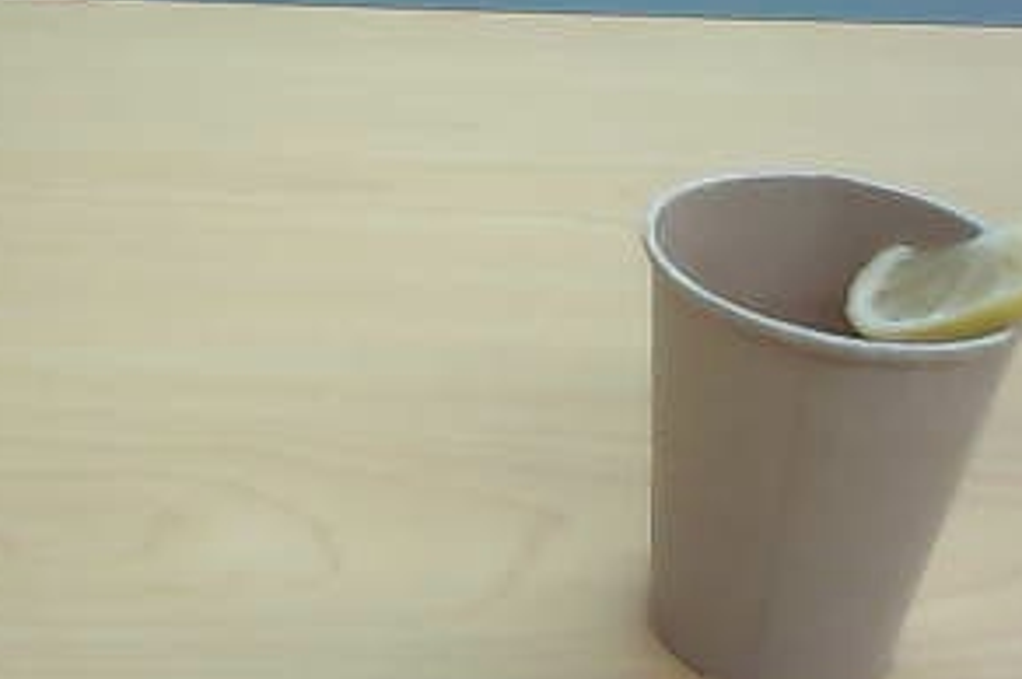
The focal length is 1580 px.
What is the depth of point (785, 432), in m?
0.298
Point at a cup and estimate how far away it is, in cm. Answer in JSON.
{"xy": [813, 442], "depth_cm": 29.7}
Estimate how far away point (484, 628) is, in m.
0.353
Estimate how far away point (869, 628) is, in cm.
32.6
